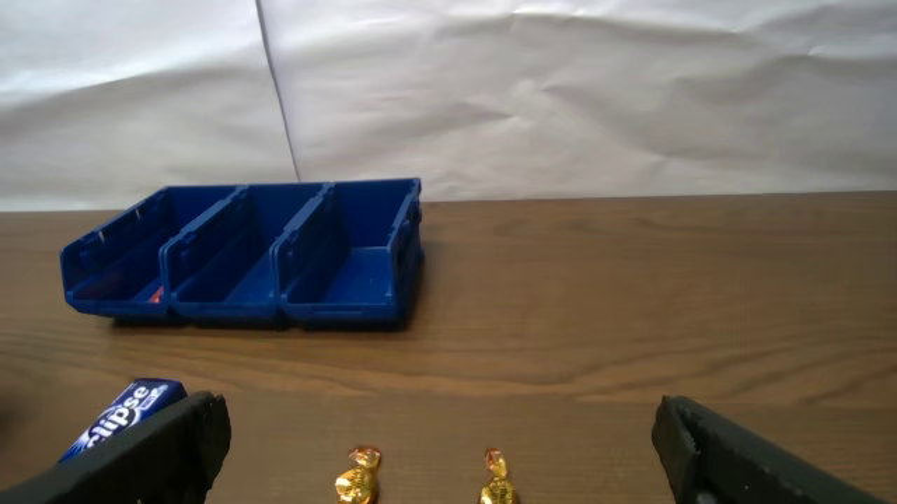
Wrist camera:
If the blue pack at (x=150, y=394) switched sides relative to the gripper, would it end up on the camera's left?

no

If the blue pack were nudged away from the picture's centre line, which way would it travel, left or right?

left

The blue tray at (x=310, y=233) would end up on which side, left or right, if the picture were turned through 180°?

right

